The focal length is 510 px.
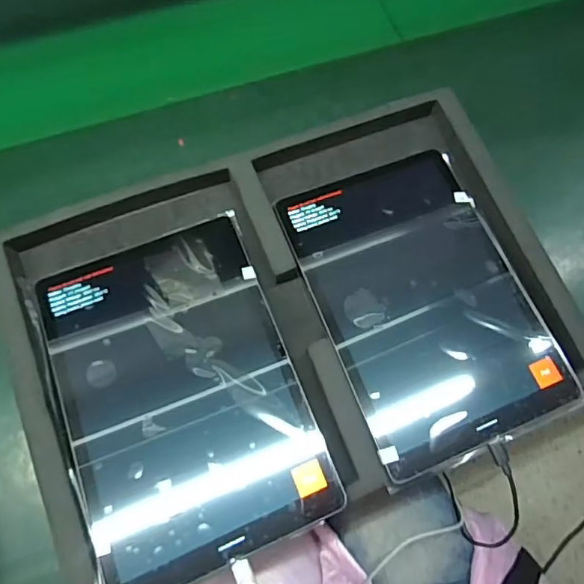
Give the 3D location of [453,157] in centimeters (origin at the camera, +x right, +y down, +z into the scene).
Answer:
(15.5, -12.9, 46.9)

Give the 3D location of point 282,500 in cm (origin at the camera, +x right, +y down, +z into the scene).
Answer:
(-0.5, 14.6, 36.7)

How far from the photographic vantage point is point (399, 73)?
0.54 metres

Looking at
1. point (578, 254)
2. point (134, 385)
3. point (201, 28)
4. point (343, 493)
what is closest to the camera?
point (343, 493)

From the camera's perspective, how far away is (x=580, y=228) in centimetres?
47.9

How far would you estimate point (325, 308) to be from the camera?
0.42 meters

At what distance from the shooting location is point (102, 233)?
464 millimetres

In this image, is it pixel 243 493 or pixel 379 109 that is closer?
pixel 243 493

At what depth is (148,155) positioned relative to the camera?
50.1cm

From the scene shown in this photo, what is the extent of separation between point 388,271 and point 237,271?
128 millimetres

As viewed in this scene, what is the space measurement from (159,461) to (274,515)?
0.300 feet

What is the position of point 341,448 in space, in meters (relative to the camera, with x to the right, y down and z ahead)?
(0.039, 0.116, 0.385)

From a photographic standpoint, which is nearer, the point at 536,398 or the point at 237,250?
the point at 536,398

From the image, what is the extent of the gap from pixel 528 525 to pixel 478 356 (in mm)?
903

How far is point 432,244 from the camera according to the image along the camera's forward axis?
17.10 inches

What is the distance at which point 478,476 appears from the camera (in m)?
1.09

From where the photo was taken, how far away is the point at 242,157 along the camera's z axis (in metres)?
0.45

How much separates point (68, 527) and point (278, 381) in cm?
17.1

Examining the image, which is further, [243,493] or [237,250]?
[237,250]

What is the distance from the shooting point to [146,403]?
40.1cm

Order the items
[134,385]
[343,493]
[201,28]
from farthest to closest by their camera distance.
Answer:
[201,28] > [134,385] > [343,493]

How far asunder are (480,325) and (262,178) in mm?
231

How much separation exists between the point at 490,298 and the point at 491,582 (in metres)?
0.30
